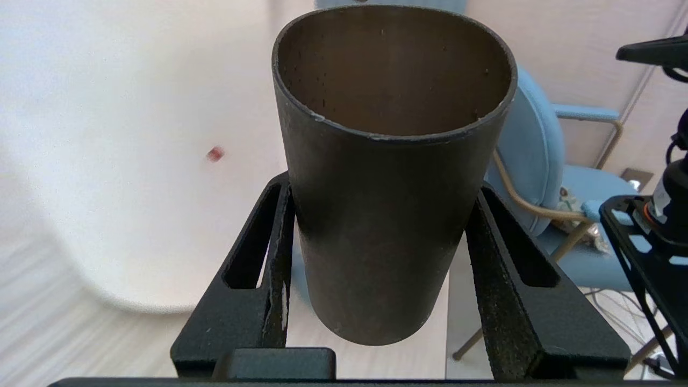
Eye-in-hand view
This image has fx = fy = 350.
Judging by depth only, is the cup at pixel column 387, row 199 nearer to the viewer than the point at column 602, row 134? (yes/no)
Yes.
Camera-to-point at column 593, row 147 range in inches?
51.4
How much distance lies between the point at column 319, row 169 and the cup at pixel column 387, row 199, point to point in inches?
0.8
